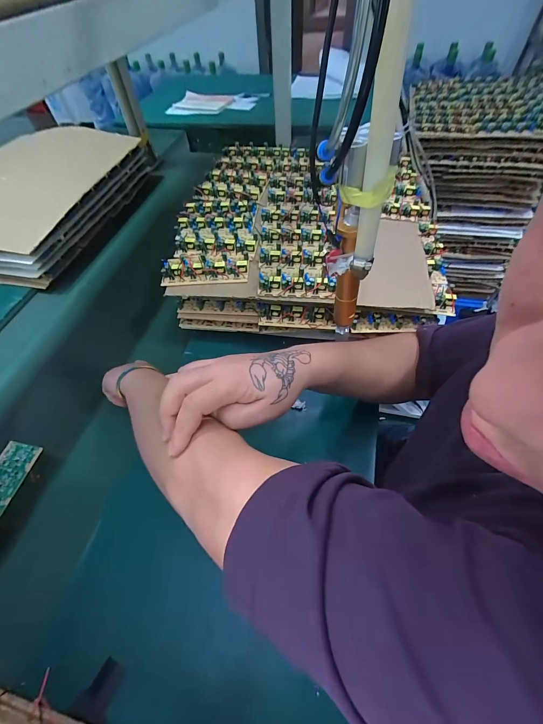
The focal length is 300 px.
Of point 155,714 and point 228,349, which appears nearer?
point 155,714

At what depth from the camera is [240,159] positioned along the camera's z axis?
0.68 m

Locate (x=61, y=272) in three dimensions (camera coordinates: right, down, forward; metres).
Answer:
(-0.475, -0.203, 0.679)

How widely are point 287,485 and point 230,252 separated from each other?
1.362ft

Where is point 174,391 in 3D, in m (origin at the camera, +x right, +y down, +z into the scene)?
(-0.082, 0.025, 0.254)

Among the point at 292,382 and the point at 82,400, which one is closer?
the point at 292,382

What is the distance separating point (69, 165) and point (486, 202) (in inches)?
47.94

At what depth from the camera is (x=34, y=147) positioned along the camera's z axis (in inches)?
29.01

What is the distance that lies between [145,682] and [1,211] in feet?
3.29

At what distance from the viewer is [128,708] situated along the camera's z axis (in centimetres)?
29.2

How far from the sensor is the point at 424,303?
0.66 meters

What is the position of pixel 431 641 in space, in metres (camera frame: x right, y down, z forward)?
(0.060, 0.105, 0.113)

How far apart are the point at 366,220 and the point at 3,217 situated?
95.6 centimetres

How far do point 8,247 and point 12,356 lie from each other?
0.46 metres

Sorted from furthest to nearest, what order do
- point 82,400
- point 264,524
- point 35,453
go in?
point 82,400 → point 35,453 → point 264,524

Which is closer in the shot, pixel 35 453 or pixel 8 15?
pixel 8 15

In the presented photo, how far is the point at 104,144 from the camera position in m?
0.79

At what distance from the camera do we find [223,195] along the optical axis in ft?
1.98

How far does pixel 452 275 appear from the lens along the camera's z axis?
43.87 inches

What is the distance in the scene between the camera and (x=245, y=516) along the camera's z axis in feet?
0.59

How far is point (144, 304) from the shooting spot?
67.8 cm

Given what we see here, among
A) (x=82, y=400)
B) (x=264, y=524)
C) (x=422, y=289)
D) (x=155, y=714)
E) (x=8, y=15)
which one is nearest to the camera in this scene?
(x=264, y=524)

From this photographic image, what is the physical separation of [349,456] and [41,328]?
1.887 feet
